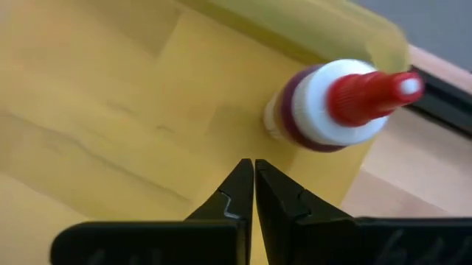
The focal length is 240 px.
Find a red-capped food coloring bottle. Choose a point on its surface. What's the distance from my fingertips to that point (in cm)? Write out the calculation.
Where the fingertips would meet: at (257, 171), depth ≈ 10.9 cm
Red-capped food coloring bottle: at (335, 104), depth ≈ 7.5 cm
Ahead = object depth - fingertip depth = 7.5 - 10.9 = -3.4 cm
Right of the fingertips ≈ 2.1 cm
Down from the fingertips ≈ -2.7 cm
Straight-line distance = sqrt(ahead^2 + right^2 + down^2) = sqrt((-3.4)^2 + 2.1^2 + (-2.7)^2) = 4.8 cm
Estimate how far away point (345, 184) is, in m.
0.169
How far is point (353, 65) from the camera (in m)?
0.080
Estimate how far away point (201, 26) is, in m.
0.172
